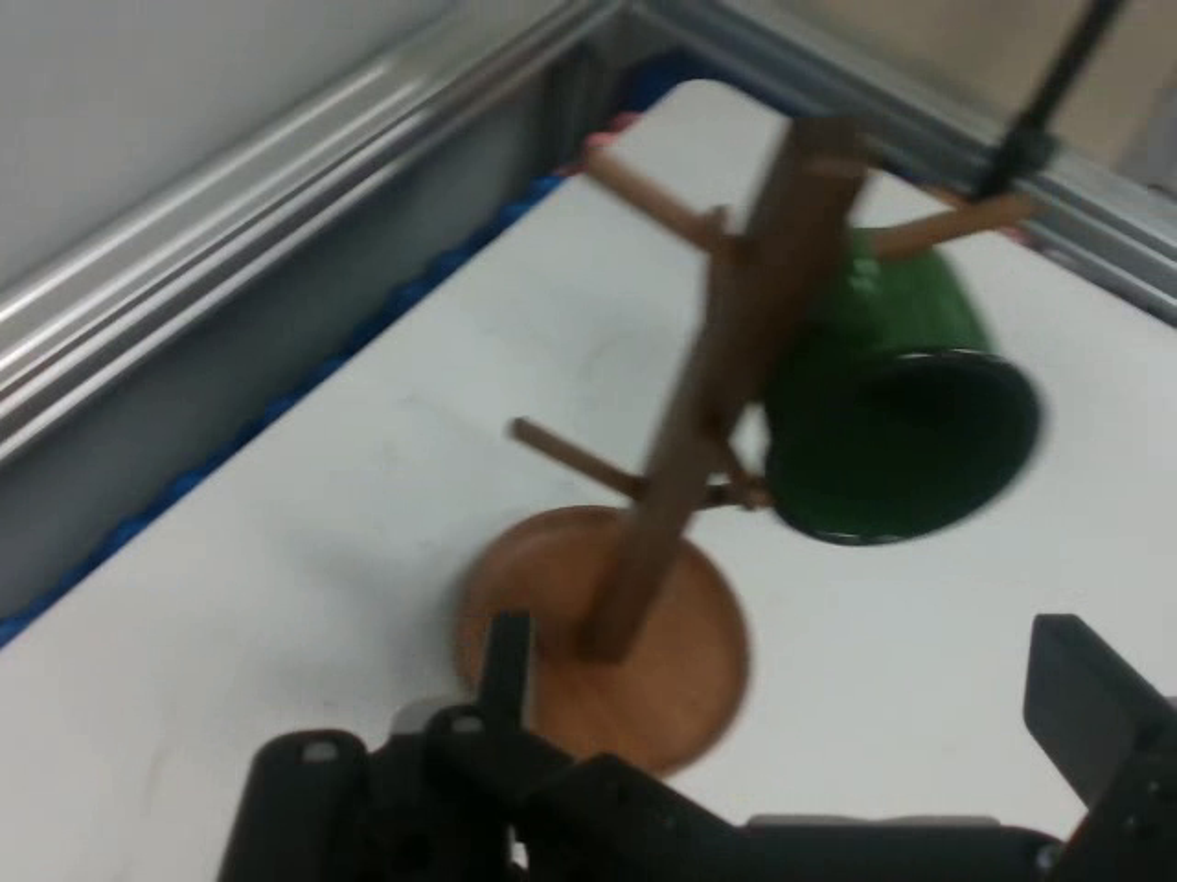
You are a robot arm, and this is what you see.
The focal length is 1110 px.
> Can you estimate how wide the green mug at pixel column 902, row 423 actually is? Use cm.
8.7
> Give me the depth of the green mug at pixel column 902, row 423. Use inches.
16.1
